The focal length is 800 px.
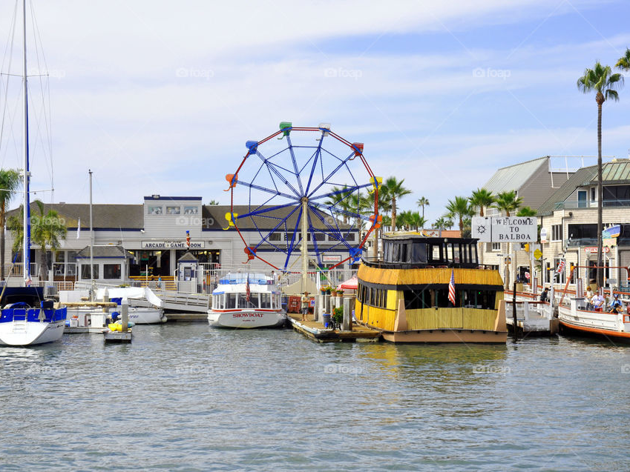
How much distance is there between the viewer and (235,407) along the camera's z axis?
2429cm

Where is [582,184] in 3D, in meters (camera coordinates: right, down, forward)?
(24.86, -4.82, 74.02)

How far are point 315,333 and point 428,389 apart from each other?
47.5 ft

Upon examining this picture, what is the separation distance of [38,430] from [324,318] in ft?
75.8

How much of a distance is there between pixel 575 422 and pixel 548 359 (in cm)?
1254

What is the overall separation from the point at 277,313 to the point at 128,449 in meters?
30.2

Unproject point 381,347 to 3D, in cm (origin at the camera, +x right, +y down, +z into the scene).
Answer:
(318, 530, 3817)

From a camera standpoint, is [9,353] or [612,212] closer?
[9,353]

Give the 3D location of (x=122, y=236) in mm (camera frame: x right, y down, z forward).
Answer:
(-18424, 72, 76952)

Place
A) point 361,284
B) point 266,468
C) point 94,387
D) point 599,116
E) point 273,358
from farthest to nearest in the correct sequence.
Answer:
point 599,116
point 361,284
point 273,358
point 94,387
point 266,468

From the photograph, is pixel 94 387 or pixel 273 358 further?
pixel 273 358

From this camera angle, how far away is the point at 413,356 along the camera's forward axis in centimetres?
3465

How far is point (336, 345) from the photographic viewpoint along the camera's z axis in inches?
1544

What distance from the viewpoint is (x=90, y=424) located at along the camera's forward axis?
868 inches

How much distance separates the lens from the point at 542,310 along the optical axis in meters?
48.5

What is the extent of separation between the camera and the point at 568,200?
7753cm

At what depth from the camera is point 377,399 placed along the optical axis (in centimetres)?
2527

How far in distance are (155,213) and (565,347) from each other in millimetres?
48619

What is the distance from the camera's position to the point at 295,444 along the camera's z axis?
19.9 m

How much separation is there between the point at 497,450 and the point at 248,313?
30.8 metres

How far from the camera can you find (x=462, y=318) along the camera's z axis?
38.4 meters

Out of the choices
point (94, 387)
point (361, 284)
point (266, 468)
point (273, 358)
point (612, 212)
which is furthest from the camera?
point (612, 212)

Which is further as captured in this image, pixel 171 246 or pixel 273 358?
pixel 171 246
